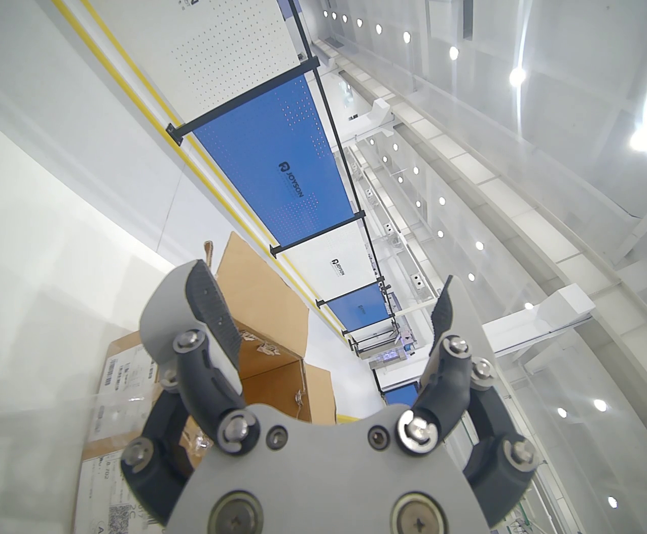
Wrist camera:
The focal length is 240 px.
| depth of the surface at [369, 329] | 5.06 m |
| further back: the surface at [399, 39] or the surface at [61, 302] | the surface at [399, 39] |
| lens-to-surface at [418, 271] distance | 7.73 m |
